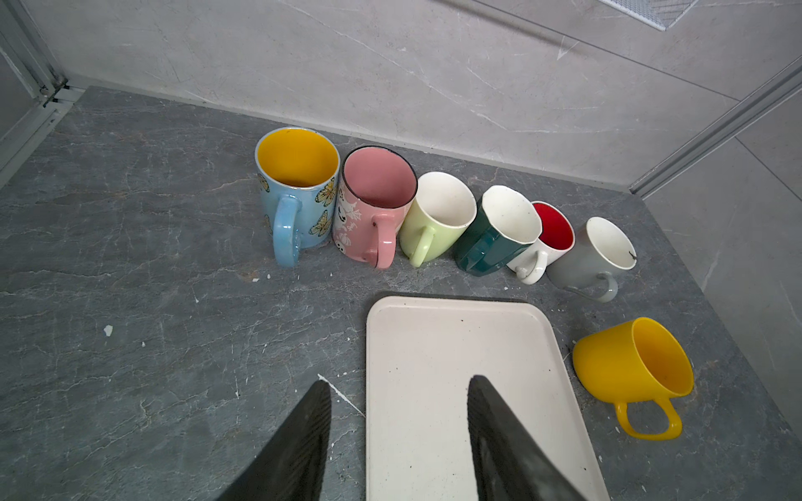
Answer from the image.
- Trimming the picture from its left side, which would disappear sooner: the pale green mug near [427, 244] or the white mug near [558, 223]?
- the pale green mug
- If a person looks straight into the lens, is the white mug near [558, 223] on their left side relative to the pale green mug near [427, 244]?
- yes
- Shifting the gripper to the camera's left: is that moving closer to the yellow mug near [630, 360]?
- no
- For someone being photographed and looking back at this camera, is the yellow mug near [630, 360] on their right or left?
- left
